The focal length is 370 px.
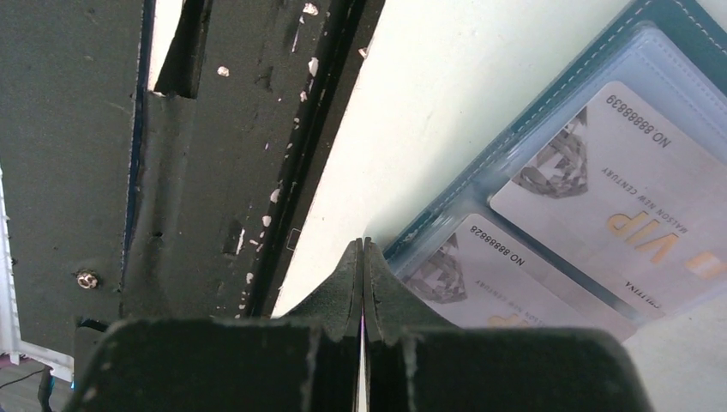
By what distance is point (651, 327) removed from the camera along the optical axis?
0.516ft

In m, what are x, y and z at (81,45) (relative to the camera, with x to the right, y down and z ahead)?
(-0.102, -0.057, 0.131)

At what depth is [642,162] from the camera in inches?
4.51

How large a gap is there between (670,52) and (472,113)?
0.184 feet

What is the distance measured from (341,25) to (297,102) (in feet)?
0.10

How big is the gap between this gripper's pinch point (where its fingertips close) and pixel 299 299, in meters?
0.05

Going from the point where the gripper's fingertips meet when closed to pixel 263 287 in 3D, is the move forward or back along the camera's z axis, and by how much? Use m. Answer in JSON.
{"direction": "forward", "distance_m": 0.026}

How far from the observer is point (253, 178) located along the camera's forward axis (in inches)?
5.86

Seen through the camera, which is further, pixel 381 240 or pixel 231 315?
pixel 231 315

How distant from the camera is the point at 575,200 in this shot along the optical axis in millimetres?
123

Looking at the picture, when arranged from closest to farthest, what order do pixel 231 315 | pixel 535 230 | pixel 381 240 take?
pixel 535 230 < pixel 381 240 < pixel 231 315

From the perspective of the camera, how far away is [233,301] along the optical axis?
0.590ft

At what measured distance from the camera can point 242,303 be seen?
0.18m

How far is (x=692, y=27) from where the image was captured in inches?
4.18

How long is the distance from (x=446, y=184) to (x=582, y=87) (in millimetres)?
54

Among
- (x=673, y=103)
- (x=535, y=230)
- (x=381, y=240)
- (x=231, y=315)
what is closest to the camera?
(x=673, y=103)

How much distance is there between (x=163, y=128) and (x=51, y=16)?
0.161ft

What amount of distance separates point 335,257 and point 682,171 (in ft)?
0.42

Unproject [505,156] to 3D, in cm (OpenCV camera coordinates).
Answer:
(4.6, -1.7, 12.4)

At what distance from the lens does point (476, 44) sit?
0.12 m

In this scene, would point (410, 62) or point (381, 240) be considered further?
point (381, 240)

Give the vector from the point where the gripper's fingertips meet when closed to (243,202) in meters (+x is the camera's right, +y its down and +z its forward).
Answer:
(-0.050, -0.019, 0.005)

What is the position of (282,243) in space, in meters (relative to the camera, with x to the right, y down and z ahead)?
(-0.037, 0.016, 0.164)

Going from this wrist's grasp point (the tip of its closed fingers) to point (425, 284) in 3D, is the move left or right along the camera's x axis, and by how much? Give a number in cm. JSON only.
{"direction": "right", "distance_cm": 2.5}

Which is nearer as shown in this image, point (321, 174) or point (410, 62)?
point (410, 62)

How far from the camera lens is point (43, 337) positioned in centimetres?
20.6

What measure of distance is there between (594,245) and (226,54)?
0.481 ft
